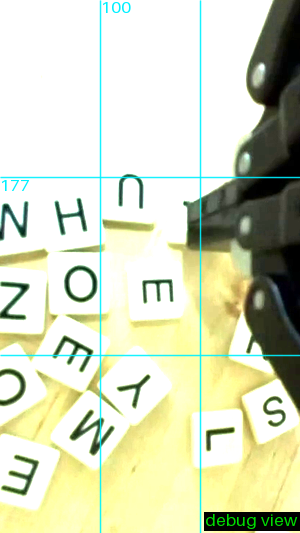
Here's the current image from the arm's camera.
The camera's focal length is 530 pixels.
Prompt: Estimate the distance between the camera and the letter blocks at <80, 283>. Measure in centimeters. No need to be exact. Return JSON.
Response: {"result_cm": 17}

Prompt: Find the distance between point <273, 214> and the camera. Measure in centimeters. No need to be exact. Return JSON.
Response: {"result_cm": 12}

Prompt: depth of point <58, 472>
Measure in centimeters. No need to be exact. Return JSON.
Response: {"result_cm": 16}

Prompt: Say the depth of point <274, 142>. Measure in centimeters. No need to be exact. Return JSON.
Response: {"result_cm": 12}

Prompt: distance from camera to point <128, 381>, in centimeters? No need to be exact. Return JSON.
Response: {"result_cm": 17}

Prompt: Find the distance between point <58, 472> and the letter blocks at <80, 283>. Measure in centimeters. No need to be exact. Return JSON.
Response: {"result_cm": 6}

